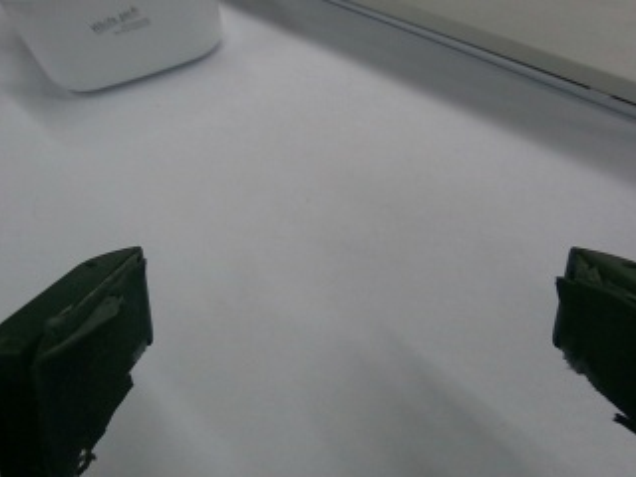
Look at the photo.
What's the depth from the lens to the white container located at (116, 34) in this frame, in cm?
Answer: The depth is 22.1 cm.
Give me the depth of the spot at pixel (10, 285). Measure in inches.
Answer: About 6.7 in.
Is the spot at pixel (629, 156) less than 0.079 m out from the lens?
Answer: no
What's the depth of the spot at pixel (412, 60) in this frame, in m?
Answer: I'd say 0.244 m.
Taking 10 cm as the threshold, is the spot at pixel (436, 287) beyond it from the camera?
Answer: yes
